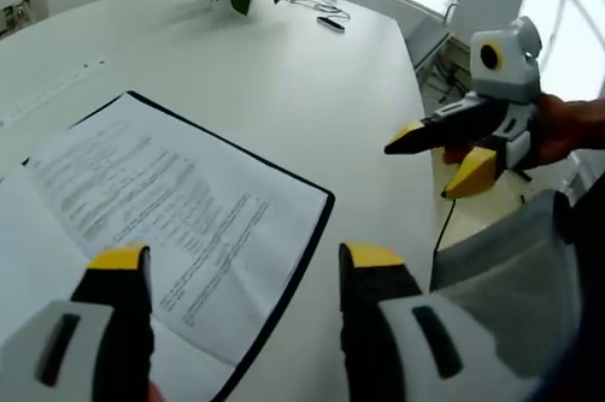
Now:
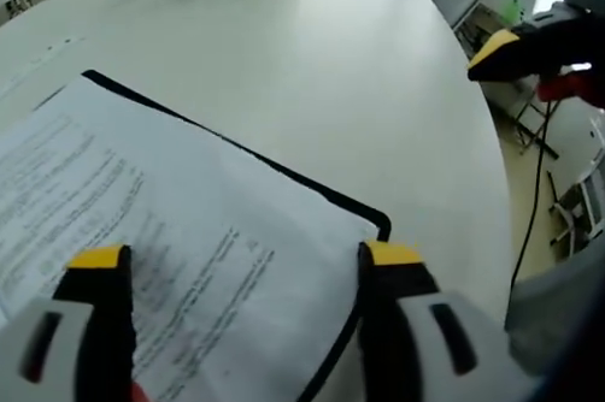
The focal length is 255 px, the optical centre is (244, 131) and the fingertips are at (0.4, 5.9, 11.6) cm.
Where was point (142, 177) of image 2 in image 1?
[193, 164]
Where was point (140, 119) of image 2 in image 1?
[181, 130]
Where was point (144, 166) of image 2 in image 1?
[192, 158]
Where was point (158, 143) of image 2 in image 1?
[197, 145]
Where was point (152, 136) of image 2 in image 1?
[192, 141]
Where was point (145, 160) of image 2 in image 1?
[191, 155]
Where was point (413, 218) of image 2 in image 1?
[360, 202]
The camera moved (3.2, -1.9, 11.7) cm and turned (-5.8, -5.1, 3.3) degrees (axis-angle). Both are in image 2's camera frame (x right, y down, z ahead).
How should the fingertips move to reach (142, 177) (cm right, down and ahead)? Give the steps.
In image 1: (193, 164)
Lens distortion: too large to triangulate
Depth by eye ≈ 14.6 cm
Right of the camera ≈ -6.2 cm
Down from the camera ≈ 2.8 cm
Offset = (right, down, depth) - fingertips = (-6.2, 2.8, 14.6) - (0.4, 5.9, 11.6) = (-6.6, -3.1, 3.0) cm
Would closing now pinch that exact spot? no
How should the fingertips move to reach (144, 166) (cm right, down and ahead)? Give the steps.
In image 1: (192, 158)
Lens distortion: too large to triangulate
Depth by eye ≈ 15.2 cm
Right of the camera ≈ -6.4 cm
Down from the camera ≈ 2.2 cm
Offset = (right, down, depth) - fingertips = (-6.4, 2.2, 15.2) - (0.4, 5.9, 11.6) = (-6.8, -3.7, 3.6) cm
Would closing now pinch that exact spot? no
